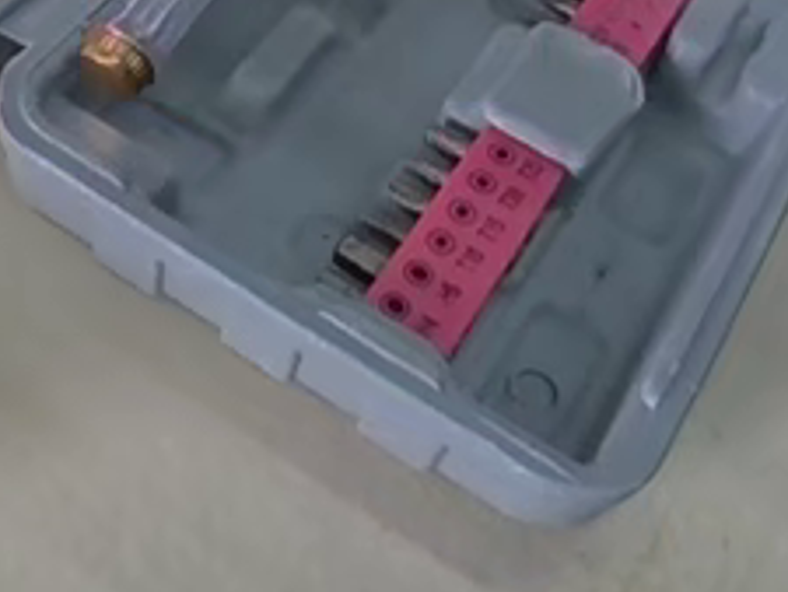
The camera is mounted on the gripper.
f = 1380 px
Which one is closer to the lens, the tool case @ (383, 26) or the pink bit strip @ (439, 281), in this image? pink bit strip
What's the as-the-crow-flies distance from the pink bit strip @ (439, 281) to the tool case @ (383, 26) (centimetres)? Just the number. 6
